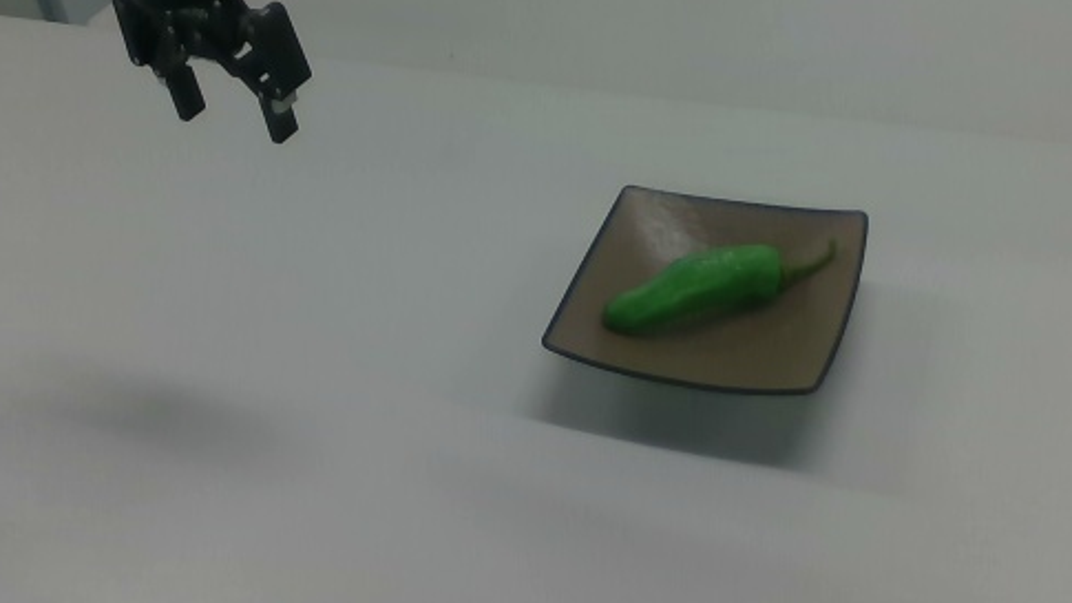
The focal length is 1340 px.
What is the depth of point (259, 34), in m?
0.873
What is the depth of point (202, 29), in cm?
89.8
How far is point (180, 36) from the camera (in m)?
0.923
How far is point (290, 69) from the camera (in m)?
0.906
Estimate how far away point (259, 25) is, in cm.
87.1
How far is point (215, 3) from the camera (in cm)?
88.4
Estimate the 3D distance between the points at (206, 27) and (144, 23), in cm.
7.9
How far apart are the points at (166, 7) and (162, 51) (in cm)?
7.1
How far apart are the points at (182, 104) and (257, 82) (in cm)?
10.1
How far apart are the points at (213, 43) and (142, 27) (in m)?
0.085
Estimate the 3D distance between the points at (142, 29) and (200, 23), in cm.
7.4
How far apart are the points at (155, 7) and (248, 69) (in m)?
0.073
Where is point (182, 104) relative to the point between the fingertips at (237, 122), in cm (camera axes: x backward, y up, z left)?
-1.0, 1.3, 4.2
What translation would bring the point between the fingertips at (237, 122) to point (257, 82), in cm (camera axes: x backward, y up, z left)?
6.2, 2.6, -2.6
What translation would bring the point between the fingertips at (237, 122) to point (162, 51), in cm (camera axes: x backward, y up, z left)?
3.1, 4.9, 4.6
